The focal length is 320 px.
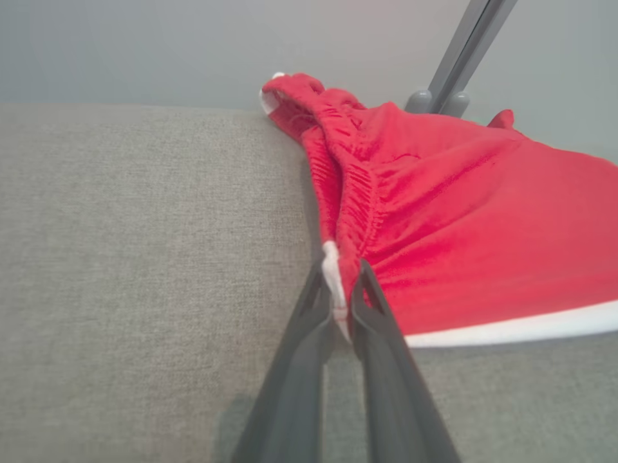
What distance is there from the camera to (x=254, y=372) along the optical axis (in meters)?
0.121

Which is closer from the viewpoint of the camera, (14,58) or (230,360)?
(230,360)

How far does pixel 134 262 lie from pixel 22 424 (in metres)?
0.065

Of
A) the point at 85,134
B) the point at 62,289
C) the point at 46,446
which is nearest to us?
the point at 46,446

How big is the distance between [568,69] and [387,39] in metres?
0.344

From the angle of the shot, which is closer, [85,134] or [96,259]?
[96,259]

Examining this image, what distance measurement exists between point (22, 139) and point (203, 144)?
0.092 meters

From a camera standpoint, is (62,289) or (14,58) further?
(14,58)

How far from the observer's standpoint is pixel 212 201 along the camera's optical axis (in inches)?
6.63

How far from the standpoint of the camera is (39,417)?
0.106 meters

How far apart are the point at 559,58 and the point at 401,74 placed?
0.912ft

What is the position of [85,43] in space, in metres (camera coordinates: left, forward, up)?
(0.259, 0.395, 0.219)

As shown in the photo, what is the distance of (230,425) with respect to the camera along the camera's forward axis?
11.0 centimetres

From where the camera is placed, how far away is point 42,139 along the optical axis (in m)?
0.182

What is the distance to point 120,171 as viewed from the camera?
174mm

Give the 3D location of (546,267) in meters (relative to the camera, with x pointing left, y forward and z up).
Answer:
(-0.125, 0.151, -0.019)

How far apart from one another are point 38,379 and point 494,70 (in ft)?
2.093

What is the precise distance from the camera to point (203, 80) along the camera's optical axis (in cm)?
45.1

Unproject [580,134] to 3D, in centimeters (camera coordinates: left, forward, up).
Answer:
(-59.7, 62.4, 21.8)

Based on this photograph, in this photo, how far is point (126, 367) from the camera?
4.63 inches

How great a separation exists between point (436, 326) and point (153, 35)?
45.1 cm

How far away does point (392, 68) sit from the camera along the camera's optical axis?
46.9cm

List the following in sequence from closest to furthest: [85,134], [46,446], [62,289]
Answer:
[46,446] < [62,289] < [85,134]
